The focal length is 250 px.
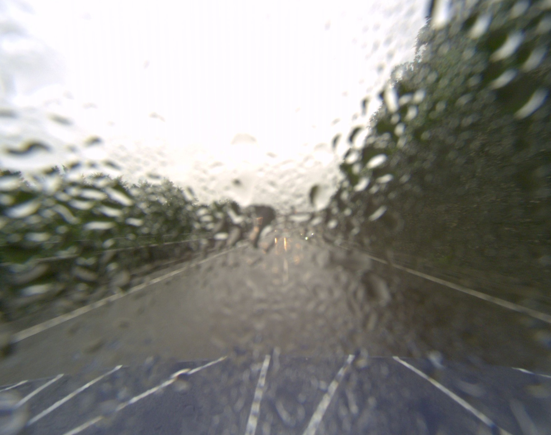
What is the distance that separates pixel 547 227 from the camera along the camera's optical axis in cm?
575

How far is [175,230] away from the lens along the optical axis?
39.3m

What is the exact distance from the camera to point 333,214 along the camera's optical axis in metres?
36.3

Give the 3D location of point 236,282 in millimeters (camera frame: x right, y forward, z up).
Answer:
(-1218, 7505, -2015)

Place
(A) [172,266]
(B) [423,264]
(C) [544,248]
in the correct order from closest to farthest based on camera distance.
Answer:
(C) [544,248] < (B) [423,264] < (A) [172,266]

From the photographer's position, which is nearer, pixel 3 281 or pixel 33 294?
pixel 3 281

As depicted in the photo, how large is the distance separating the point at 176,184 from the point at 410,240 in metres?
33.7

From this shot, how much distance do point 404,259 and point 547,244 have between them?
17.8ft

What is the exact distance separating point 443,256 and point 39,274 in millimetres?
11769

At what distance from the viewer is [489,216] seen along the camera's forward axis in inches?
292

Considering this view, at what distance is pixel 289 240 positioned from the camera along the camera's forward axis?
94.6 ft

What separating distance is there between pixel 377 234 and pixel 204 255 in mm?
10766

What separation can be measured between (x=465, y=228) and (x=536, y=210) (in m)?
2.17

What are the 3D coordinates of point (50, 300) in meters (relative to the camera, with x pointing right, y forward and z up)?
(-4.95, 5.21, -1.84)

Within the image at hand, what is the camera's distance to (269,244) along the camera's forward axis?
217cm

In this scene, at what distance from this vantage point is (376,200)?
1791cm

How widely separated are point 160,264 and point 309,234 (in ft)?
85.1

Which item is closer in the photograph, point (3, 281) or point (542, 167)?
point (3, 281)

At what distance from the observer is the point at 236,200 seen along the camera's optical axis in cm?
7210

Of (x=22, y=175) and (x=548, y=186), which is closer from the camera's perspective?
(x=548, y=186)

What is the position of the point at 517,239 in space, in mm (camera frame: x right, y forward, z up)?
(6016, 6349, -575)

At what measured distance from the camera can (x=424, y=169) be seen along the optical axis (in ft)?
40.0

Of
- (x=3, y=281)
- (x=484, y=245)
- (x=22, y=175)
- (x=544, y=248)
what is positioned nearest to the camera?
(x=3, y=281)
